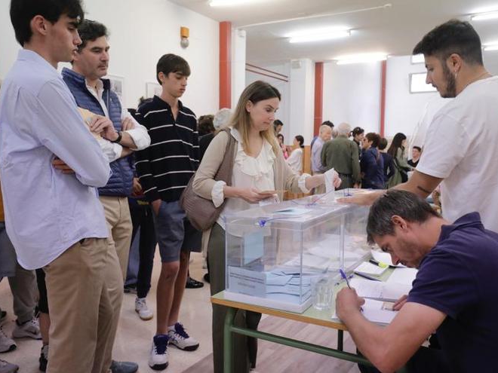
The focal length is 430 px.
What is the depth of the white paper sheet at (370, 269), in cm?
199.4
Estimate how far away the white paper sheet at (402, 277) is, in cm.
191.6
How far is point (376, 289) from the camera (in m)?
1.684
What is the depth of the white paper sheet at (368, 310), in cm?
144.7
